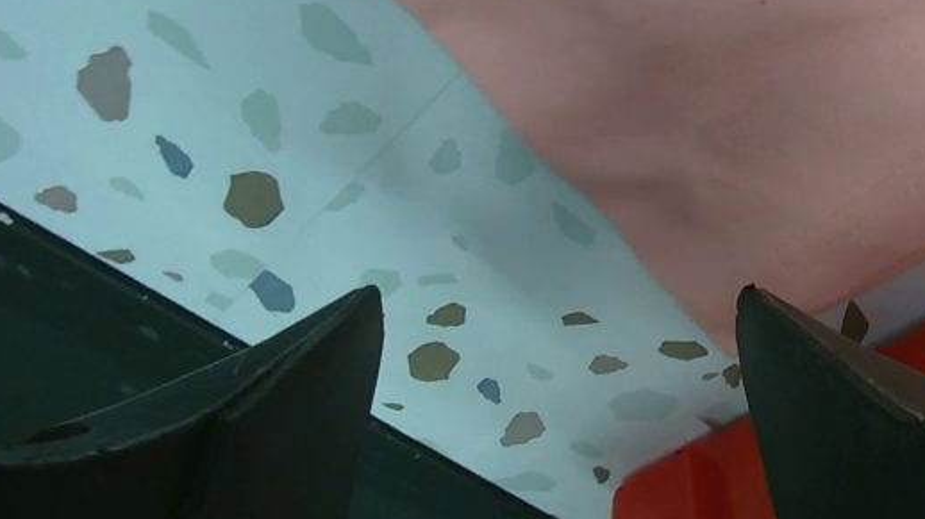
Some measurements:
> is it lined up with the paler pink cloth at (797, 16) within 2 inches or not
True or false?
False
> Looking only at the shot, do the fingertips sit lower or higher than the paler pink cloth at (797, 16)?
Lower
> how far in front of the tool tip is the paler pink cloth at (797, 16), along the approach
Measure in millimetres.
40 millimetres
